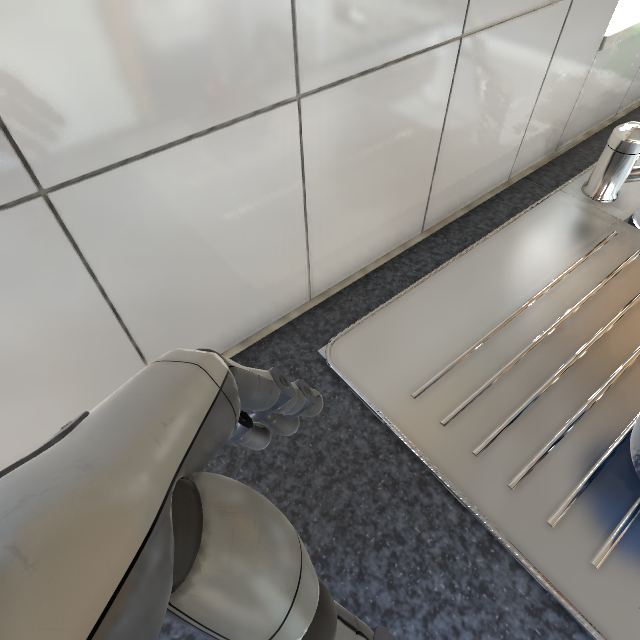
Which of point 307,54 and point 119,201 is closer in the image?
point 119,201

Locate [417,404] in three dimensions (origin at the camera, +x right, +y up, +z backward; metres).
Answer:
(0.101, -0.087, -0.444)

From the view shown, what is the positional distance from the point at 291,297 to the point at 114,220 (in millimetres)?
231

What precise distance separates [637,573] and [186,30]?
51.5cm

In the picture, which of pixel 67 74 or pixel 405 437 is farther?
pixel 405 437

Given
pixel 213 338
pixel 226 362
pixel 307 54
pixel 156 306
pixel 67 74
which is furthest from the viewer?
pixel 213 338

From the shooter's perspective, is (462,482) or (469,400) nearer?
(462,482)

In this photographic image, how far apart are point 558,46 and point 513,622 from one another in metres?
0.63

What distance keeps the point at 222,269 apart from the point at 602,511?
0.40m

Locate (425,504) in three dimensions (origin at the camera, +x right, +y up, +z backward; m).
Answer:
(0.094, -0.165, -0.385)

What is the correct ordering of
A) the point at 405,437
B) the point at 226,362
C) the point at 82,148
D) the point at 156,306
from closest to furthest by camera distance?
the point at 226,362, the point at 82,148, the point at 156,306, the point at 405,437

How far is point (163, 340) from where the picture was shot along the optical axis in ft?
1.36

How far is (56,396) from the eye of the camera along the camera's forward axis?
14.66 inches

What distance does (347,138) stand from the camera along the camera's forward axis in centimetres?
40.7

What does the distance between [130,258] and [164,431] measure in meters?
0.28

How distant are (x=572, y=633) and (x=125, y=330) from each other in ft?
1.41

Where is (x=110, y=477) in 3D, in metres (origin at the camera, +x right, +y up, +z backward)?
(-0.038, -0.029, -0.078)

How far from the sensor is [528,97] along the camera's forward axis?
0.57m

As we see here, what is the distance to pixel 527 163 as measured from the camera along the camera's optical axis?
694mm

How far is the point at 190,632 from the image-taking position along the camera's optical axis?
33.0cm

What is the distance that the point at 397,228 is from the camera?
56.2 cm

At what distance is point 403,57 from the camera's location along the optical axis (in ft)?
1.29

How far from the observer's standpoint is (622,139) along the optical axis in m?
0.59
